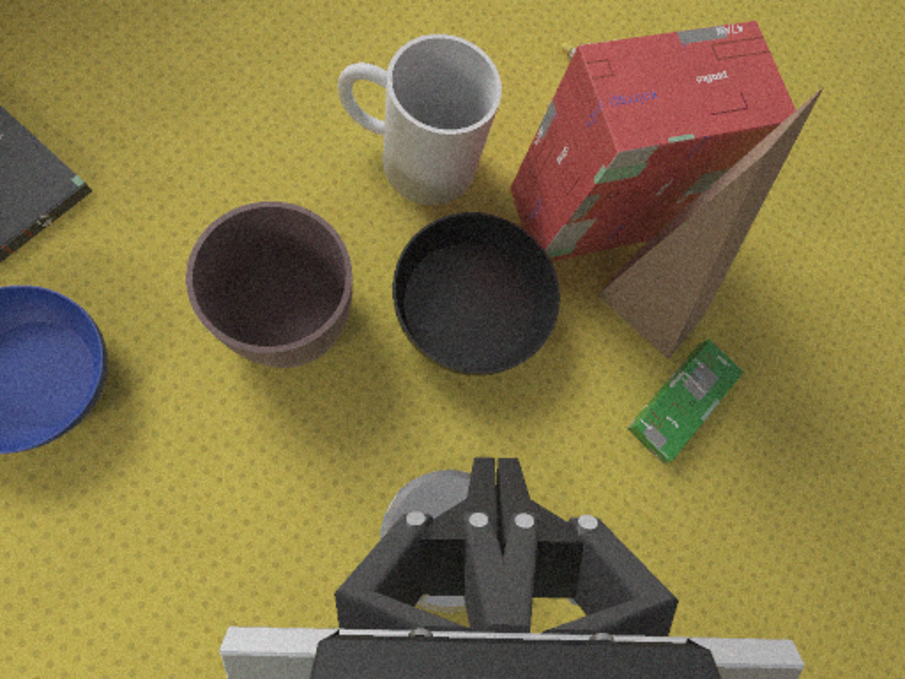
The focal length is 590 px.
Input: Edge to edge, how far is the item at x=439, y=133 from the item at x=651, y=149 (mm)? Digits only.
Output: 30
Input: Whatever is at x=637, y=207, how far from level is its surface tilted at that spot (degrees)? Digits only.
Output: 90
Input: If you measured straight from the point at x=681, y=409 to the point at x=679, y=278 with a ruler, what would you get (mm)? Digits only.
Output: 108
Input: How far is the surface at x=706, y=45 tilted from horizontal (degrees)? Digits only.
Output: 0
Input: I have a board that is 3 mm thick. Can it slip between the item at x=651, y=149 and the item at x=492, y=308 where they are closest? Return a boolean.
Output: True
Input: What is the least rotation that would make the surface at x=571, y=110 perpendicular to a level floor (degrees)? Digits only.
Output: 0
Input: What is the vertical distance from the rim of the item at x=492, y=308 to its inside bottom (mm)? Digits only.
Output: 33
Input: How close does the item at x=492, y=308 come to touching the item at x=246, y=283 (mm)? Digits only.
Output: 27
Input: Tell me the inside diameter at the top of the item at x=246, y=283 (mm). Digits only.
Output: 89
